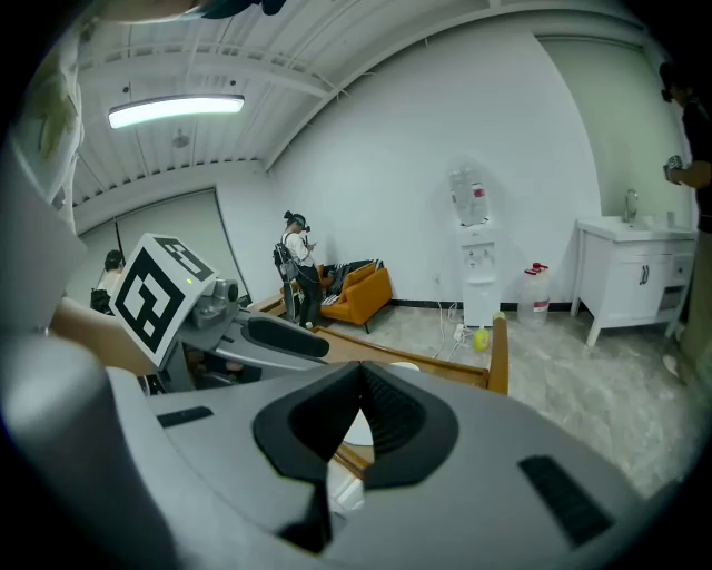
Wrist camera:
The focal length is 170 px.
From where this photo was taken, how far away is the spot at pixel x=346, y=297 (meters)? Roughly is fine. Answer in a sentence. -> The spot at pixel x=346, y=297 sits about 1.6 m away.
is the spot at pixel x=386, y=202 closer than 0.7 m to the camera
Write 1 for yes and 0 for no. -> 0
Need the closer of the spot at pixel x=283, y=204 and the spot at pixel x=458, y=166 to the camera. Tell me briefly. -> The spot at pixel x=458, y=166.
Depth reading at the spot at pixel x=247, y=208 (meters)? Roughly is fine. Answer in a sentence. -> Its depth is about 2.4 m.
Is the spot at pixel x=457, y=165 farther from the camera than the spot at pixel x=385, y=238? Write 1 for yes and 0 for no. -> 0
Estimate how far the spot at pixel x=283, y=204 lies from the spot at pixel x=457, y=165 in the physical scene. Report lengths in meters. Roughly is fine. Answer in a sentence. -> That's roughly 2.8 m.
